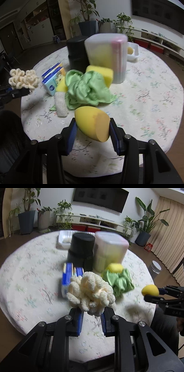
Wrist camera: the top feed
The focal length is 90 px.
### Depth to the yellow makeup sponge at (92, 124), please. Tell me briefly.
The yellow makeup sponge at (92, 124) sits about 9.1 cm away.

### If I'm looking through this camera, how far away is pixel (93, 57)? Tell me briefly.
That's 21.0 cm.

### Is pixel (35, 116) nearer to the point the photo was taken from than pixel (53, 98)?
yes

### What's the depth to pixel (38, 46)? Tell me briefly.
The camera is 275.7 cm from pixel (38, 46).

